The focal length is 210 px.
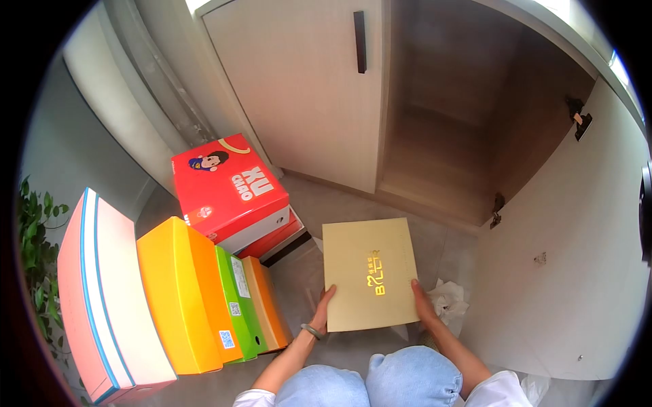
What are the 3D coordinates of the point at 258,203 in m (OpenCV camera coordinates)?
(-0.161, -0.022, 0.408)

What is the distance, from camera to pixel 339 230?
0.57 meters

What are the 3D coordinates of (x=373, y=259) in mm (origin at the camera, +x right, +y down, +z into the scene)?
(94, 118, 532)

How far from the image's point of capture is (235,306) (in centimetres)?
31.3

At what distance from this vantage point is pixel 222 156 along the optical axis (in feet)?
1.55

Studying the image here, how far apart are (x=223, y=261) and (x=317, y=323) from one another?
264mm

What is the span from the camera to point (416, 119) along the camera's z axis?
63.2 cm

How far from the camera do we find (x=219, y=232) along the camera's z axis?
0.36m

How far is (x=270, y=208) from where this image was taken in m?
0.42

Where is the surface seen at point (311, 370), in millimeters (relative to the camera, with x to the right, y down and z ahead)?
(-38, 226, 237)

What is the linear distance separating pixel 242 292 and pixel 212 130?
60.1 centimetres

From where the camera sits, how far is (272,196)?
42.4 centimetres

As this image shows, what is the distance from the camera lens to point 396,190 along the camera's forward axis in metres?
0.66

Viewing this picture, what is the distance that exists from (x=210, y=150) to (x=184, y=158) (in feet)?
0.26

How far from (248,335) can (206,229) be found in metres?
0.21

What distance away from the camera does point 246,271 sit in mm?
434

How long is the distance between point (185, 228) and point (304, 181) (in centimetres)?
58.4

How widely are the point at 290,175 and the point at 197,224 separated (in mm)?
526
